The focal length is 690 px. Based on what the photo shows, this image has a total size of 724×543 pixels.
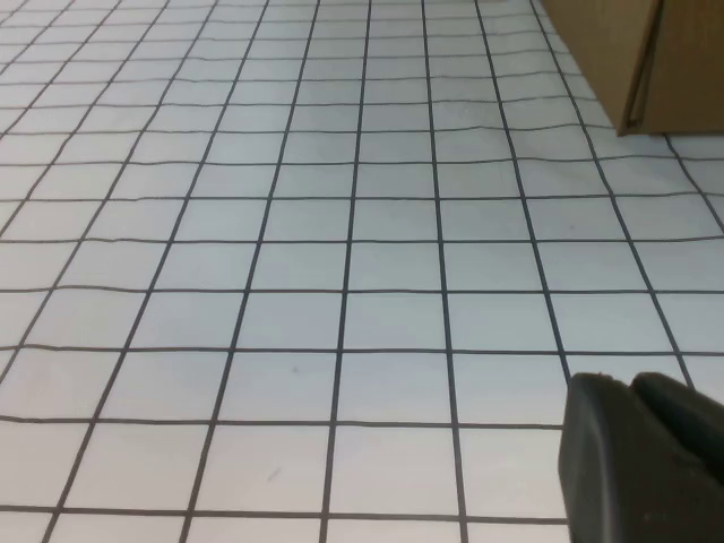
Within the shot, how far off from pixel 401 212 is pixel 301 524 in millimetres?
190

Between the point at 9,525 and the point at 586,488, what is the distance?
0.22m

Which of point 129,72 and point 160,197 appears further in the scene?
point 129,72

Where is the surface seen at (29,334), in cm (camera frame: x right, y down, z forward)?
(-15.3, 2.5, 31.9)

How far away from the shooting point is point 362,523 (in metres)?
0.24

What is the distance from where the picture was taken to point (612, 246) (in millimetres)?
348

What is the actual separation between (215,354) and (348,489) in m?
0.09

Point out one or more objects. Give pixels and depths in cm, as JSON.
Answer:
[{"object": "box", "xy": [632, 58], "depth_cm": 40.6}]

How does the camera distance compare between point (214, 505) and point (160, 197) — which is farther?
point (160, 197)

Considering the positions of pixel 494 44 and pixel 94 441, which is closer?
pixel 94 441

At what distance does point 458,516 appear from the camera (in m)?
0.24

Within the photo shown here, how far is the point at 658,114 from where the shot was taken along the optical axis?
414 mm

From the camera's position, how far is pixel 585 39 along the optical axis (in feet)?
1.61

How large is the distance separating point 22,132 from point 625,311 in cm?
39.7

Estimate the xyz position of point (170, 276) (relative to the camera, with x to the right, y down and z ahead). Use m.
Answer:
(-0.097, -0.001, 0.345)

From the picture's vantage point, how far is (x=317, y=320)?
1.039 feet

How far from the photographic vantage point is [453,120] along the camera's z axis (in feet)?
1.49

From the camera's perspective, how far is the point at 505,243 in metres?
0.35
